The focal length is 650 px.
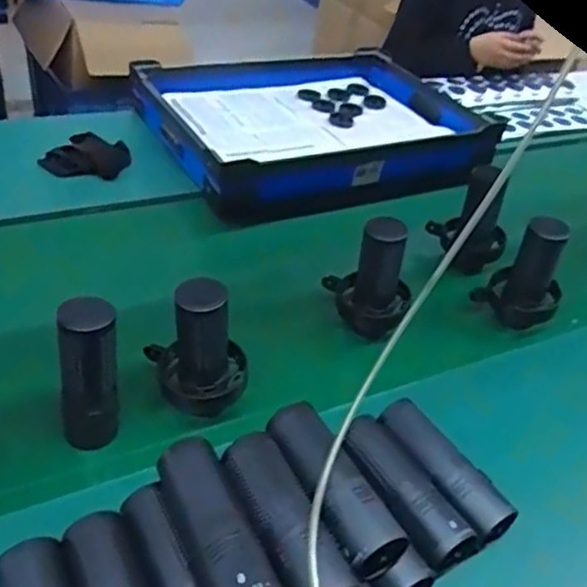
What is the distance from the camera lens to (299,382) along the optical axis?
89.7 cm

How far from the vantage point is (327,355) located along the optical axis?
912 mm

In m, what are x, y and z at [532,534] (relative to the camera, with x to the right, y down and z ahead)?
(0.245, 0.248, 0.667)

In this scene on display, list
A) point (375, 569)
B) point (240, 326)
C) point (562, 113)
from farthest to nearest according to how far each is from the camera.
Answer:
point (562, 113) → point (240, 326) → point (375, 569)

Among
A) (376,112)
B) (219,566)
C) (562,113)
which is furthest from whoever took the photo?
(562,113)

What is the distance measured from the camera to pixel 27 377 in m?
0.846

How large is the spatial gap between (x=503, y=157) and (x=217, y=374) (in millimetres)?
926

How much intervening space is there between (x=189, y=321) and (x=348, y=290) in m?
0.290

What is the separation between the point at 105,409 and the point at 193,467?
14.7 centimetres

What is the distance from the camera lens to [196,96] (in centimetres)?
141.3

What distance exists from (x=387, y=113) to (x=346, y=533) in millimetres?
1126

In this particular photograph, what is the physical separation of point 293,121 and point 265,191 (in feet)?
1.164

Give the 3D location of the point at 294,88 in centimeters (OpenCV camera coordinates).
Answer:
(0.2, -47.6, 150.0)

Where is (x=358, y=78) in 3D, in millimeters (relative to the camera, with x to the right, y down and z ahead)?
(161, -533, 1595)

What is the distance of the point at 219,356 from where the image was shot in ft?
2.307

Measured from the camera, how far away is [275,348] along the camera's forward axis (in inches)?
36.87

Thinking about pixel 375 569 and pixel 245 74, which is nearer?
pixel 375 569

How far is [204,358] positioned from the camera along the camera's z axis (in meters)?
0.697

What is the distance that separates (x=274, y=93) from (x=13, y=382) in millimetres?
922

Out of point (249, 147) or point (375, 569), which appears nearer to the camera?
point (375, 569)

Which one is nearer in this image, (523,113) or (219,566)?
(219,566)

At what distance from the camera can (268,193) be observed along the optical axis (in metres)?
1.096

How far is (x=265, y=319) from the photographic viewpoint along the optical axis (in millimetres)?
961
